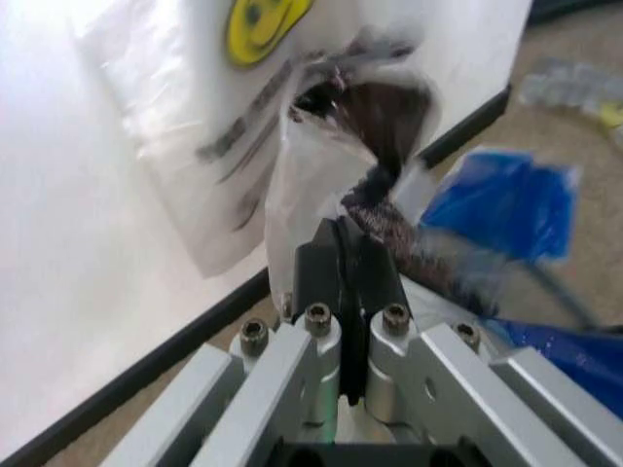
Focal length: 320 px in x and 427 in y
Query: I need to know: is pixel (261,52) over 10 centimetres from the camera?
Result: yes
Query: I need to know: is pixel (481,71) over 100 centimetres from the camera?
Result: no
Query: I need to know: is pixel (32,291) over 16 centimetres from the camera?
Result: yes
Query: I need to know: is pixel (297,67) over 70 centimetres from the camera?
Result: no
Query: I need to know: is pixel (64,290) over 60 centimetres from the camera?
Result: no
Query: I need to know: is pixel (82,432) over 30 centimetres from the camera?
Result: yes
